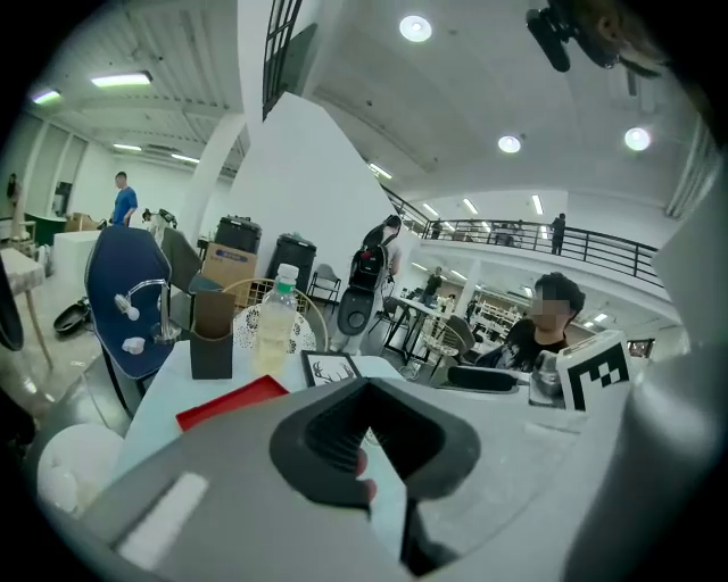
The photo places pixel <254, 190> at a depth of 220 cm.
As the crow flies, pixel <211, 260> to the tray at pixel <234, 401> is 211 cm.
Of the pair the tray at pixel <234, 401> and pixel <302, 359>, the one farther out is pixel <302, 359>.
